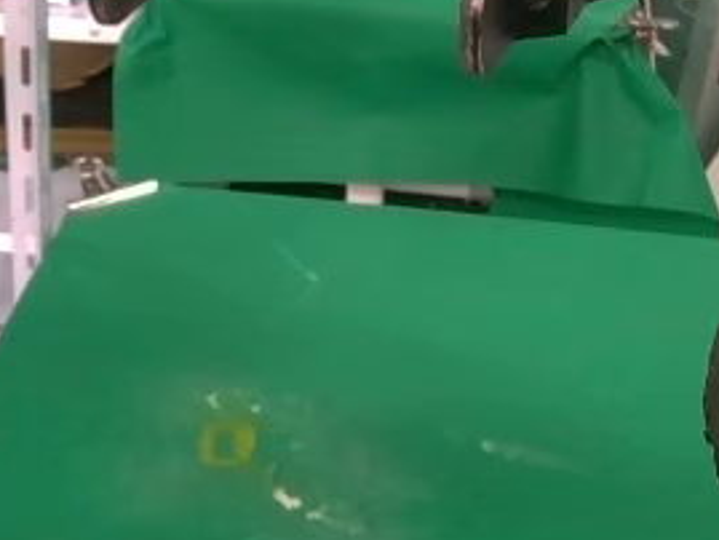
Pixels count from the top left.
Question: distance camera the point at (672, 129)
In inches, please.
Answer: 54.3 inches

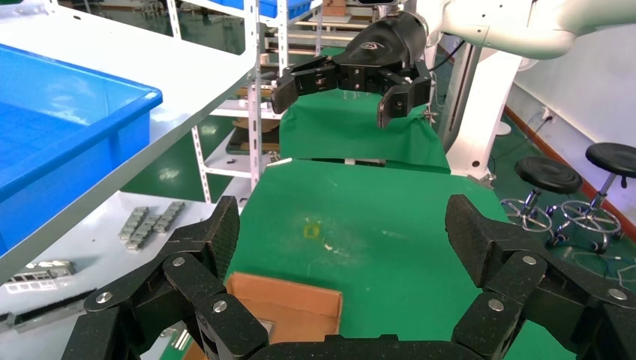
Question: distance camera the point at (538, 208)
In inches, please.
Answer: 82.6 inches

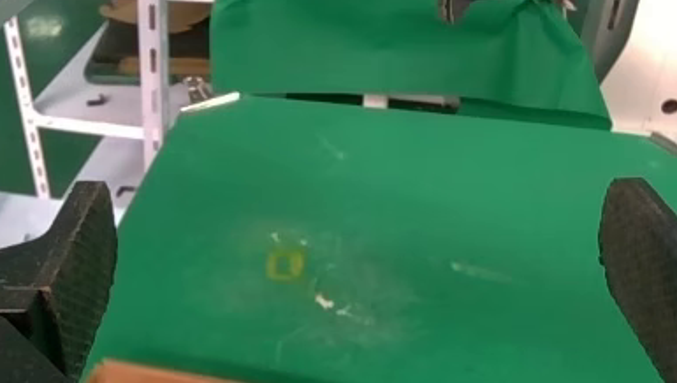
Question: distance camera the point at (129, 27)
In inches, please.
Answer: 82.1 inches

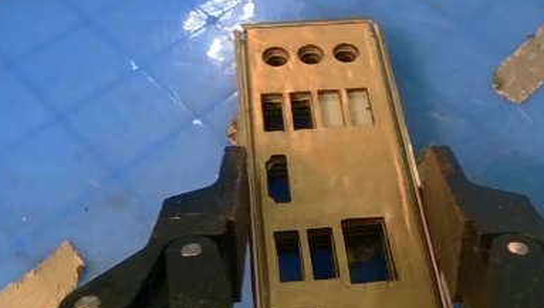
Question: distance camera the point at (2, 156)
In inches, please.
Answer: 8.3 inches

